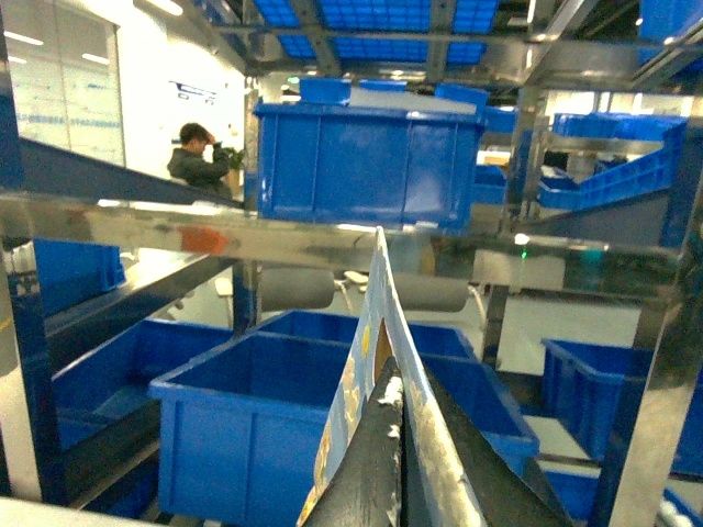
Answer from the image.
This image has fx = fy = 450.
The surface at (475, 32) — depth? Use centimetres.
82.1 cm

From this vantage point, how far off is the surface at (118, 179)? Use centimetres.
67.2 cm

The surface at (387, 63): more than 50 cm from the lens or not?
yes

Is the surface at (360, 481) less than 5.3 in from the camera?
yes

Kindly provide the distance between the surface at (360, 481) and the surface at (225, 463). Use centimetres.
53.9 cm

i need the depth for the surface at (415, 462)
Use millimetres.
79 mm

